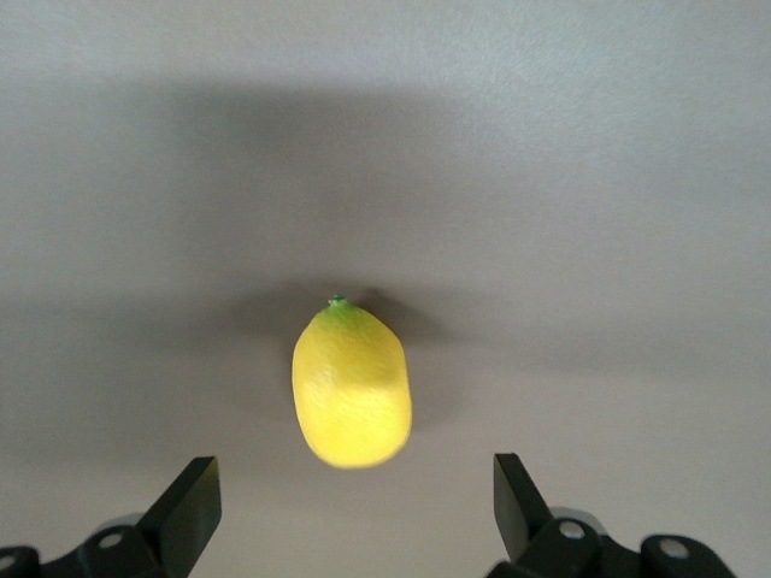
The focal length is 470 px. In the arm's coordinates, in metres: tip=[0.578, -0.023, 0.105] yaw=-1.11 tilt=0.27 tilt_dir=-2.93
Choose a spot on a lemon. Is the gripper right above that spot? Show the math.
Lemon: pixel (349, 366)
Where the gripper would land: (371, 374)
Offset right in the image ≈ -0.009 m
Offset up in the image ≈ 0.004 m
Image right, in the arm's axes = (cos(yaw), sin(yaw)) = (cos(-1.11), sin(-1.11)) = (0.445, -0.896)
Image up, in the arm's axes = (-sin(yaw), cos(yaw)) = (0.896, 0.445)
Move = offset right · image right + offset up · image up = -0.009 · (0.445, -0.896) + 0.004 · (0.896, 0.445) = (0.000, 0.010) m
Target = tip + move = (0.578, -0.023) + (0.000, 0.010) = (0.578, -0.013) m
Length of the move = √(0.000² + 0.010²) = 0.010 m
Lined up (within 0.02 m)? 0.010 < 0.02, so yes
